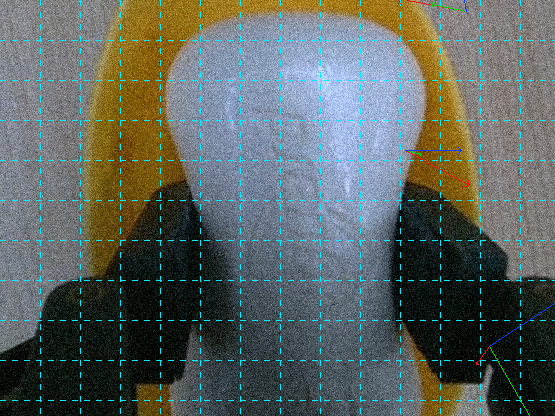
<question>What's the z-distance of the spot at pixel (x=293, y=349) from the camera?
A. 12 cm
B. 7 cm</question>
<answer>B. 7 cm</answer>
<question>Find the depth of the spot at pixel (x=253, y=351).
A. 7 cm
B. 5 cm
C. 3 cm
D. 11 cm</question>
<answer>A. 7 cm</answer>
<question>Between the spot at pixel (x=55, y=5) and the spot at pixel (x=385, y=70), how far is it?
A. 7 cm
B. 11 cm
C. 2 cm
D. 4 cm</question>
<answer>B. 11 cm</answer>
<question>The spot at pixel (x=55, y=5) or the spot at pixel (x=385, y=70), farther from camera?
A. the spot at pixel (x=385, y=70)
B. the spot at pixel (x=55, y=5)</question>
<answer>B. the spot at pixel (x=55, y=5)</answer>
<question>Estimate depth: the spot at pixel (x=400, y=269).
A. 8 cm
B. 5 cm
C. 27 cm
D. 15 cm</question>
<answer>A. 8 cm</answer>
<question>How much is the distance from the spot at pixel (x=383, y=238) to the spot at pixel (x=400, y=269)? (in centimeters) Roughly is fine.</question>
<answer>1 cm</answer>
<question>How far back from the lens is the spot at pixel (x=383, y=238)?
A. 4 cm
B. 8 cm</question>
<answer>B. 8 cm</answer>
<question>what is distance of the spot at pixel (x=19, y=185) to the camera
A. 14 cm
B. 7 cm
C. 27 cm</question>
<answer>A. 14 cm</answer>
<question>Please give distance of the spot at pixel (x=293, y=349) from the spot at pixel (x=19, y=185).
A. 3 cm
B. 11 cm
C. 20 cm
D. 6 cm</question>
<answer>B. 11 cm</answer>
